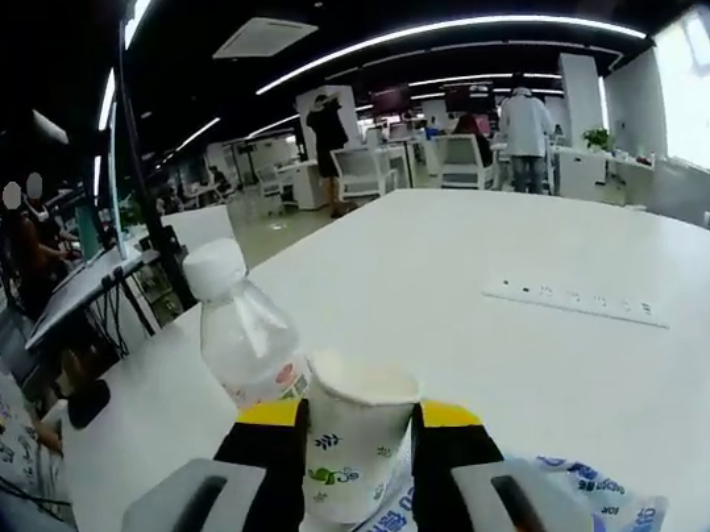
Which of the spot at x=377, y=304 or the white paper cup located at x=357, y=439 is the shorter distance from the camera? the white paper cup located at x=357, y=439
Tell me the distance from the viewpoint to the white power strip located at x=573, y=302. Roughly is fine. 28 cm
Camera-to-spot at x=348, y=196 range? Roughly is fine. 276 cm
Find the depth of the spot at x=157, y=159. Roughly is fine. 431 cm
Verify: the spot at x=489, y=349 has smaller depth from the camera than the spot at x=287, y=75. Reply YES or NO. YES
Do you think the spot at x=578, y=387 or the spot at x=418, y=270 is closer to the camera? the spot at x=578, y=387
